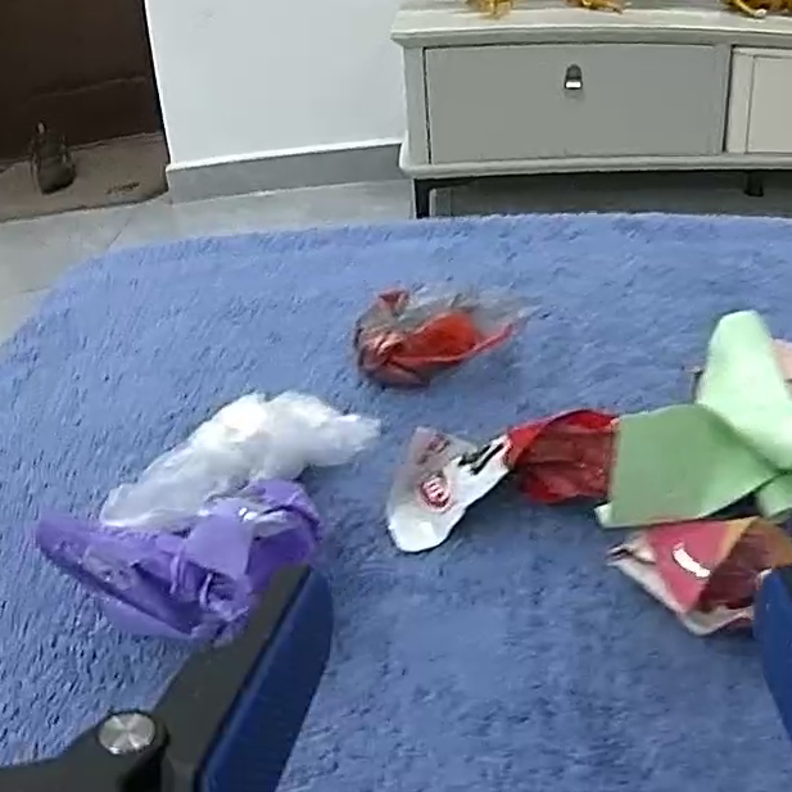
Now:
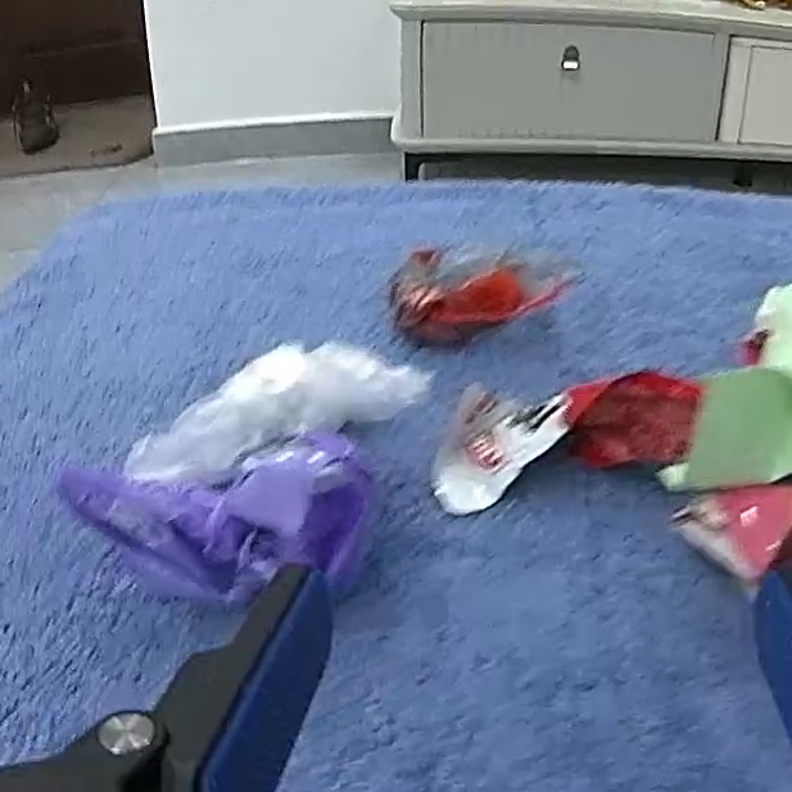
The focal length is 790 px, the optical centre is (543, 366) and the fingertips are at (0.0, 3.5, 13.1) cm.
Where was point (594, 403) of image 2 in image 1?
[535, 443]
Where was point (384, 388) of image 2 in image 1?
[335, 434]
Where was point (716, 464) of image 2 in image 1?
[639, 503]
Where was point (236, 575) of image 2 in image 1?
[199, 614]
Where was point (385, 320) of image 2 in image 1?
[352, 363]
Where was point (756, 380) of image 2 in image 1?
[684, 418]
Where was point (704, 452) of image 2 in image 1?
[623, 493]
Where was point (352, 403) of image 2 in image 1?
[307, 450]
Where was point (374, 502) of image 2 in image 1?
[327, 543]
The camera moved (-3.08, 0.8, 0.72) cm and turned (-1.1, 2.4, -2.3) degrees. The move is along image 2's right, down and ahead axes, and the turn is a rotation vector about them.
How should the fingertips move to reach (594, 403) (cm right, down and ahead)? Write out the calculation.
Same point in image 1: (535, 443)
Lens distortion: small
Corrected for the turn = (535, 443) rotated by (1.1, -2.4, 2.3) degrees = (499, 427)
Shift in x = 499 - 594 = -95 px
Pixels from centre = 499 - 543 = -44 px
Depth = (focal length × move right - pixels from centre × move ahead) / shift = (790 × (-3.08) - (-44) × 0.72) / (-95) = (-2433.2 - (-31.68)) / (-95) = -2401.52 / (-95) = 25.3 cm
Right of the camera = (x - centre x) × depth / focal length = (594 - 543) × 25.3 / 790 = 1.6 cm
Down from the camera = (y - centre y) × depth / focal length = (403 - 366) × 25.3 / 790 = 1.2 cm
Offset = (right, down, depth) - fingertips = (1.6, 1.2, 25.3) - (0.0, 3.5, 13.1) = (1.6, -2.3, 12.2) cm
Is that point where the fingertips would close? no
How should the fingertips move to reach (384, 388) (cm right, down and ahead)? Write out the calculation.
Same point in image 1: (335, 434)
Lens distortion: small
Corrected for the turn = (335, 434) rotated by (1.1, -2.4, 2.3) degrees = (297, 410)
Shift in x = 297 - 384 = -87 px
Pixels from centre = 297 - 543 = -246 px
Depth = (focal length × move right - pixels from centre × move ahead) / shift = (790 × (-3.08) - (-246) × 0.72) / (-87) = (-2433.2 - (-177.12)) / (-87) = -2256.08 / (-87) = 25.9 cm
Right of the camera = (x - centre x) × depth / focal length = (384 - 543) × 25.9 / 790 = -5.2 cm
Down from the camera = (y - centre y) × depth / focal length = (388 - 366) × 25.9 / 790 = 0.7 cm
Offset = (right, down, depth) - fingertips = (-5.2, 0.7, 25.9) - (0.0, 3.5, 13.1) = (-5.2, -2.8, 12.8) cm
Is that point where the fingertips would close? no
